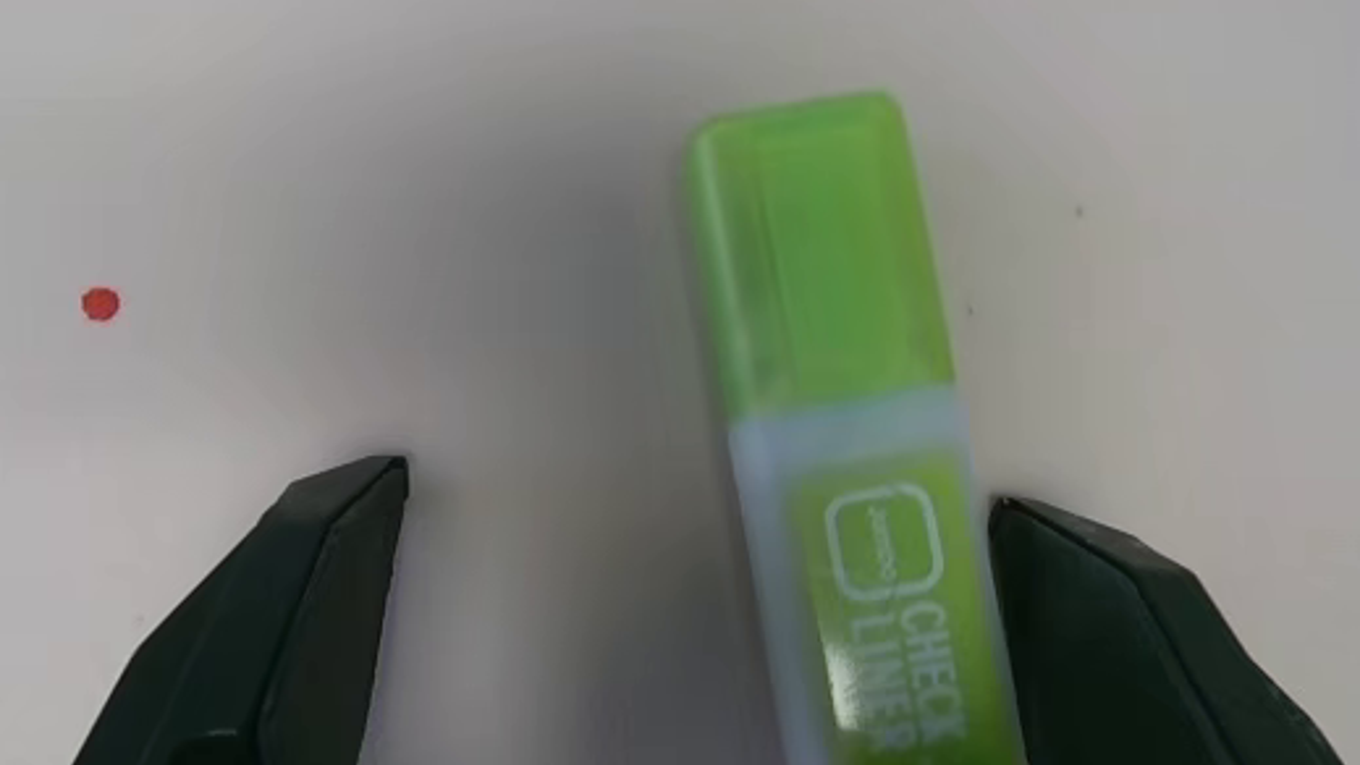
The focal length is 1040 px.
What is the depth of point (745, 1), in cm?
12.6
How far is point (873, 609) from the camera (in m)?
0.108
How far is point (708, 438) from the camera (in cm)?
12.1
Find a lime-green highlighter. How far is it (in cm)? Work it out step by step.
Position in the image: (847, 441)
Endpoints: (749, 545), (979, 503)
Apparent size = √((979 - 749)² + (545 - 503)²) = 234 px
True size ≈ 2.4 cm
Depth = focal length · true size / apparent size = 1040 · 2.4 / 234 = 10.7 cm
